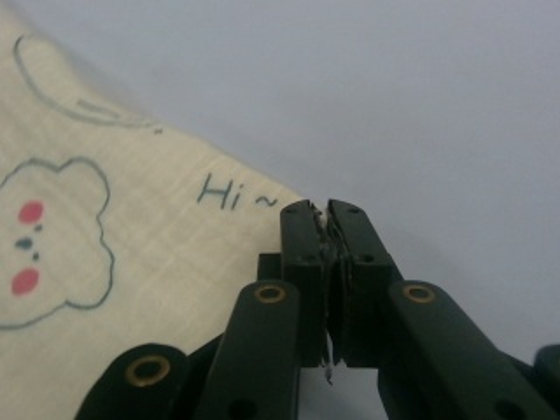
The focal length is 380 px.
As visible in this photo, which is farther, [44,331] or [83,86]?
[83,86]

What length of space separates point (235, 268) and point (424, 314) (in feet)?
0.187

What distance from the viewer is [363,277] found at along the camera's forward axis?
7.5cm

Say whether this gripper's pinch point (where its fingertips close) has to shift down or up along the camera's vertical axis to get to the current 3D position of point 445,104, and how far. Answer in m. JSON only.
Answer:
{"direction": "up", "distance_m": 0.050}

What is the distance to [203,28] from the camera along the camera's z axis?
0.616 feet

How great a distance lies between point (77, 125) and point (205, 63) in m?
0.062

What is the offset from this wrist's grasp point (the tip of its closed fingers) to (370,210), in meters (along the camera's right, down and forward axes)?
(0.021, -0.006, 0.022)

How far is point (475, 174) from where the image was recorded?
13.9 centimetres

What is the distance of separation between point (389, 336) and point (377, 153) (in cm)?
9.1

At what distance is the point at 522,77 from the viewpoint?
16.0 cm

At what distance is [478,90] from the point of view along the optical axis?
0.158 meters

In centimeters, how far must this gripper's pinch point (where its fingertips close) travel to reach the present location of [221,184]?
3.5

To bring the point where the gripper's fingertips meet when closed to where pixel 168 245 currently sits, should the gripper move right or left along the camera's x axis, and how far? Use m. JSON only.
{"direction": "left", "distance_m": 0.044}

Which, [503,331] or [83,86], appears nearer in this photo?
[503,331]

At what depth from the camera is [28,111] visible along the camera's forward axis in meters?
0.157

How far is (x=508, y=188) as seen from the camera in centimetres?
13.5

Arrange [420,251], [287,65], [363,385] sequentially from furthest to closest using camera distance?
[287,65] > [420,251] > [363,385]

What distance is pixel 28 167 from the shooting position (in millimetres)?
140

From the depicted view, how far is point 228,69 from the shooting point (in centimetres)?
17.3

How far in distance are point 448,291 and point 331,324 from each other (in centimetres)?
5.5

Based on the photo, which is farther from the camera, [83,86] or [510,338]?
[83,86]

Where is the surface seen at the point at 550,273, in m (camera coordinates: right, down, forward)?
(0.087, 0.020, 0.120)

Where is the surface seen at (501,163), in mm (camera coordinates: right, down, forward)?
(83, -17, 140)

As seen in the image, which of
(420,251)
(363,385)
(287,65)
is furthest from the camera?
(287,65)

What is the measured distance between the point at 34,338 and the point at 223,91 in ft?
0.379

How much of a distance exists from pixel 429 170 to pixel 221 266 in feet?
0.280

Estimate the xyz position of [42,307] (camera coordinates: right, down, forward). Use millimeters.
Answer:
(-63, 26, 102)
